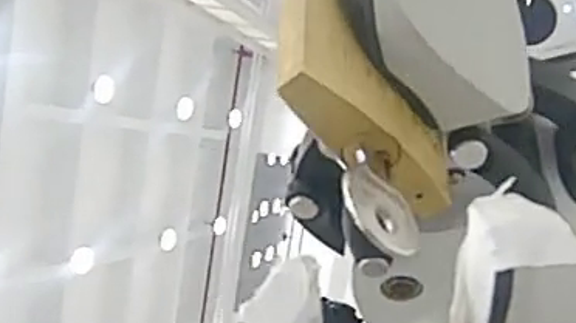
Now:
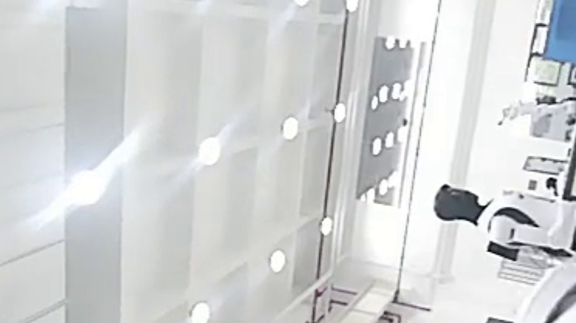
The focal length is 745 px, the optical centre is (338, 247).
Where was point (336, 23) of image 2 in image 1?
[218, 139]
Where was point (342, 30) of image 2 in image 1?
[225, 145]
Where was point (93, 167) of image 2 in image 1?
out of view
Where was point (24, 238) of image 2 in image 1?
out of view
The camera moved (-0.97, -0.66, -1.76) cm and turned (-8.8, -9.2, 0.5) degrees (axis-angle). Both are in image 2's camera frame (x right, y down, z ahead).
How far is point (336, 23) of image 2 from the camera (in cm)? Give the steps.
In image 1: (218, 139)
Lens distortion: small
With the camera's turn undone = (218, 139) rotated by (8.8, 9.2, -0.5) degrees = (335, 21)
Shift in y = 21 - 23 = -2 px, too small to triangulate
Estimated depth: about 636.3 cm
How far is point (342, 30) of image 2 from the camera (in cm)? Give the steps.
In image 1: (225, 145)
Lens distortion: small
With the camera's turn undone = (225, 145) rotated by (8.8, 9.2, -0.5) degrees = (343, 27)
Shift in y = 27 - 30 = -3 px, too small to triangulate
Estimated depth: about 643.1 cm
